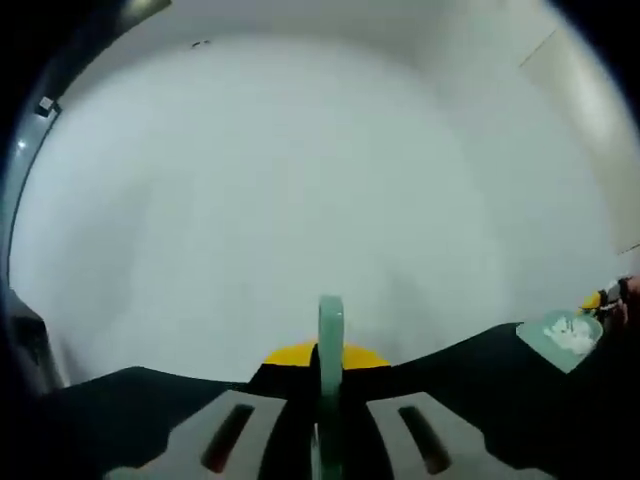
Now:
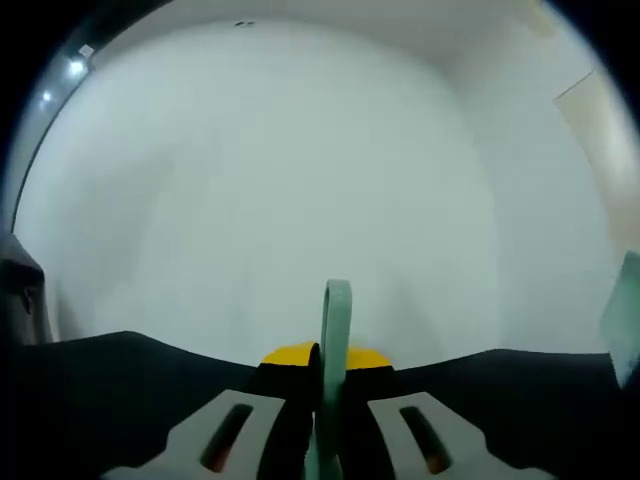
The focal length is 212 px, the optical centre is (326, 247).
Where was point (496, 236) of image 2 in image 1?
[481, 213]
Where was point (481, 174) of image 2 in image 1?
[457, 154]
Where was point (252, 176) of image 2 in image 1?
[226, 195]
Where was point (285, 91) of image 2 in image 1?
[248, 104]
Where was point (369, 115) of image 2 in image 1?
[334, 114]
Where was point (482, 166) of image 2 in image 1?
[456, 145]
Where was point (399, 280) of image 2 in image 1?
[389, 274]
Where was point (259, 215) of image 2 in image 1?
[238, 233]
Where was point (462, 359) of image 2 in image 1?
[467, 341]
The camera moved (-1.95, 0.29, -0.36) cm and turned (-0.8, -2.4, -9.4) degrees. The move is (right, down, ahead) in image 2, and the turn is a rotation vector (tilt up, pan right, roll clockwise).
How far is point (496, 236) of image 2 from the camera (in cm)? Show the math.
Same point in image 1: (481, 213)
Lens distortion: too large to triangulate
Depth ~ 65.9 cm
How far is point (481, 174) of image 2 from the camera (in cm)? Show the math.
Same point in image 1: (457, 154)
Lens distortion: too large to triangulate
Depth ~ 71.1 cm
